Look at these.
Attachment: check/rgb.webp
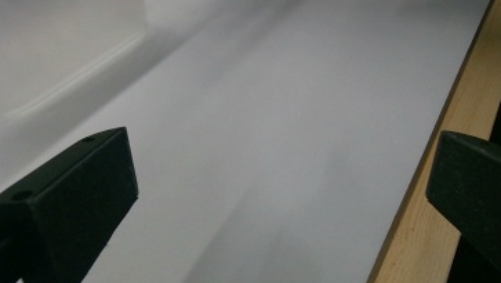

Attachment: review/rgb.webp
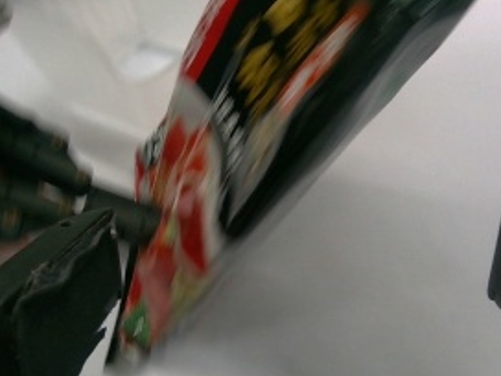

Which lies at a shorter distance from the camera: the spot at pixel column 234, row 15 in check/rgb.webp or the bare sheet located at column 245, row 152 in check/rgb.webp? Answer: Between the spot at pixel column 234, row 15 in check/rgb.webp and the bare sheet located at column 245, row 152 in check/rgb.webp, the one more in the foreground is the bare sheet located at column 245, row 152 in check/rgb.webp.
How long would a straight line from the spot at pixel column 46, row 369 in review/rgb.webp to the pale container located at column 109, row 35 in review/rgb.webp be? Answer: Straight-line distance, the spot at pixel column 46, row 369 in review/rgb.webp to the pale container located at column 109, row 35 in review/rgb.webp: 35.7 cm.
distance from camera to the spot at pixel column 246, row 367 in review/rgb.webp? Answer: The spot at pixel column 246, row 367 in review/rgb.webp sits 17.4 cm from the camera.
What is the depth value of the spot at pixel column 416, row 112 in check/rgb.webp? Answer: The z-distance from the camera to the spot at pixel column 416, row 112 in check/rgb.webp is 18.1 cm.
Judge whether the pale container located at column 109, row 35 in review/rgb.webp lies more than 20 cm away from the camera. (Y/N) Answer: Y
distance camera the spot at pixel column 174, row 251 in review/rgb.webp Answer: The distance from the camera to the spot at pixel column 174, row 251 in review/rgb.webp is 16.9 cm.
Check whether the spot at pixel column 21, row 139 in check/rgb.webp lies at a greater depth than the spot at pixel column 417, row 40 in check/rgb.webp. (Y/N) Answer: N
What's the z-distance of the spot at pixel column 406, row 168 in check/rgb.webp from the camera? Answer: The spot at pixel column 406, row 168 in check/rgb.webp appears at a camera distance of 15.8 cm.
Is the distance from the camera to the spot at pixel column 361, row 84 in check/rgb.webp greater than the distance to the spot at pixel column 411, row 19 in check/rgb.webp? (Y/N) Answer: N
